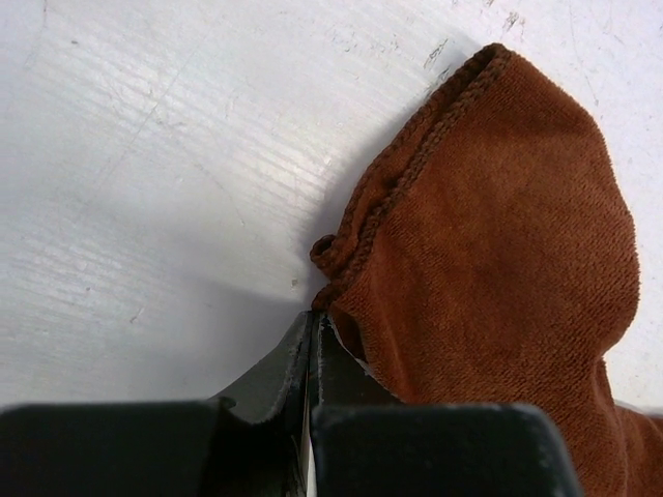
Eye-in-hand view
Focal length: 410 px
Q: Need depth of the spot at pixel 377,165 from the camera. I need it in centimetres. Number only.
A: 14.3
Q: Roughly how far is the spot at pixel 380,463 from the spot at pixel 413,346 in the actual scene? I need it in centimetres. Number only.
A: 12.7
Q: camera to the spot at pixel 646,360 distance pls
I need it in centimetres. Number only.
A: 21.0
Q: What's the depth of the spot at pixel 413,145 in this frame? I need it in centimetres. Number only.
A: 14.5
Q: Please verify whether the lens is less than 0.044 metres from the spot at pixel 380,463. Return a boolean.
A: True
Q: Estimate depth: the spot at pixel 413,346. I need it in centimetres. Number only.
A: 15.3
